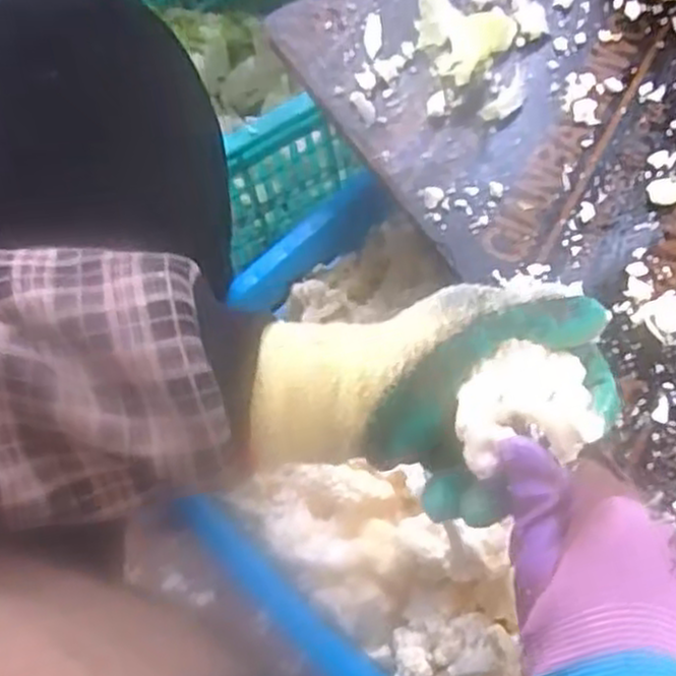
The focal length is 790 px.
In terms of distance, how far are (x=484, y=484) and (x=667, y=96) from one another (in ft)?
1.056

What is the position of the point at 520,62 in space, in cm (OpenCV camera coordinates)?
(12.7, -18.8, 54.6)

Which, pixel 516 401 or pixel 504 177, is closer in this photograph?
pixel 516 401

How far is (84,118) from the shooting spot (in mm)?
401

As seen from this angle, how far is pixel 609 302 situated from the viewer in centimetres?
46.2

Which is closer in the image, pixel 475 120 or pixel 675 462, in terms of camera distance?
pixel 675 462

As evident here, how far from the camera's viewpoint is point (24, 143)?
408mm

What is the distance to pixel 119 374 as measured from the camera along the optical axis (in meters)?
0.323

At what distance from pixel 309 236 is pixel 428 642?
31.5 cm

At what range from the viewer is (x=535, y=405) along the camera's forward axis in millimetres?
342

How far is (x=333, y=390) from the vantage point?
1.103 ft

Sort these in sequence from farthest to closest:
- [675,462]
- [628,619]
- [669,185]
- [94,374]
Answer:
[669,185] > [675,462] > [94,374] > [628,619]

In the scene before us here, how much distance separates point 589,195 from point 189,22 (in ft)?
1.907

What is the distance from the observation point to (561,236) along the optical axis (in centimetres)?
48.4

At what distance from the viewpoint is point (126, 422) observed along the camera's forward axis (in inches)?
12.72

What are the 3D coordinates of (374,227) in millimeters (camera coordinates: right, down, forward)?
(31, -87, 636)

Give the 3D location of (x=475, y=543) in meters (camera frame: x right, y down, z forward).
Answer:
(0.082, 0.123, 0.461)

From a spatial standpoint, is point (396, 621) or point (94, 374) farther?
point (396, 621)

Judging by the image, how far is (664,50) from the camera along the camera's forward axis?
53.5 centimetres

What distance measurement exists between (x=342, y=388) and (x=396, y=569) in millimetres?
222

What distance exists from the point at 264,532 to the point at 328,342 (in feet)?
0.820

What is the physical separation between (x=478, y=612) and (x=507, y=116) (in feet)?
1.068

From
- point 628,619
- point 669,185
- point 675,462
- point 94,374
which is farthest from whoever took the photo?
point 669,185
